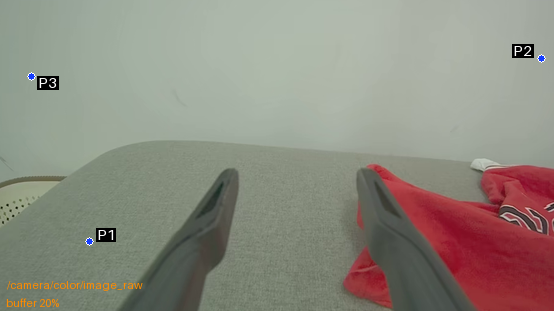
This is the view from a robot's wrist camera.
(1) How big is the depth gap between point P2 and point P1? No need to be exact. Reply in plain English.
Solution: Roughly 236 millimetres.
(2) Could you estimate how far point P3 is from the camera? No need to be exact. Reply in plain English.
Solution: That's 588 millimetres.
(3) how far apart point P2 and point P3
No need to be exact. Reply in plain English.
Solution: Roughly 962 millimetres in a straight line.
